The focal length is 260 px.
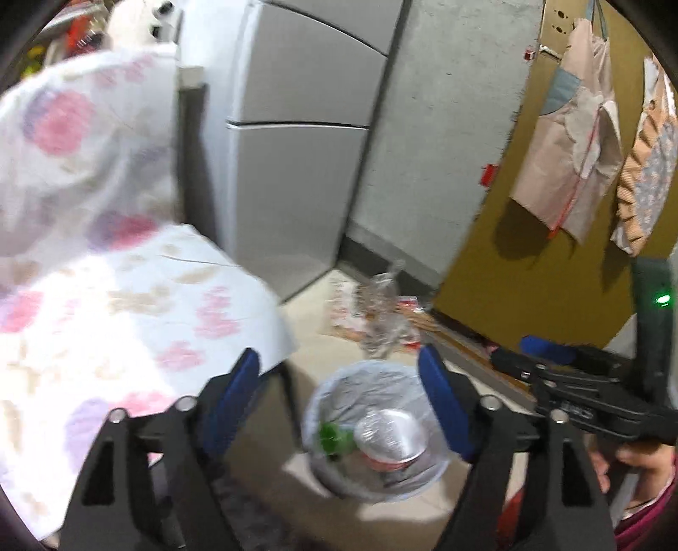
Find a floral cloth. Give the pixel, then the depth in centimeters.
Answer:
[127, 297], 24.1 centimeters

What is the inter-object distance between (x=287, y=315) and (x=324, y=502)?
1.980ft

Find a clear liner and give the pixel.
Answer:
(360, 388)

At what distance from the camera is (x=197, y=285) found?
0.906 feet

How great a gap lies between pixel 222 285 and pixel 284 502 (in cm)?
52.5

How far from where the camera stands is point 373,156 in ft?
2.882

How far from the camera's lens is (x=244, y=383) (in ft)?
0.315

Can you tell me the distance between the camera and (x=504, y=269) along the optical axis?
73.5cm

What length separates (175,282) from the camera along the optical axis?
274mm

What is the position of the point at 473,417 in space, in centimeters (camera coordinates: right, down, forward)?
(4.6, 4.5, 7.2)

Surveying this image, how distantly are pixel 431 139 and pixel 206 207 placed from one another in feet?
2.374

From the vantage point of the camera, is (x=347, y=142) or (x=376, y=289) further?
(x=376, y=289)

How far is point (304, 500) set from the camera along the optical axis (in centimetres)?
45.4

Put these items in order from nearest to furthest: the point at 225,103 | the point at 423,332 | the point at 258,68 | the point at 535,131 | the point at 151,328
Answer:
the point at 151,328 < the point at 258,68 < the point at 225,103 < the point at 535,131 < the point at 423,332

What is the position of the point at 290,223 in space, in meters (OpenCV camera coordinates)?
(-0.133, -0.174, 0.706)

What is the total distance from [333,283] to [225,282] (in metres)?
0.782

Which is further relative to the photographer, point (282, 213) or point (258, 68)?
point (282, 213)

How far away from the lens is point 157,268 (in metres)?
0.287

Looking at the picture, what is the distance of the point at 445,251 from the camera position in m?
0.896
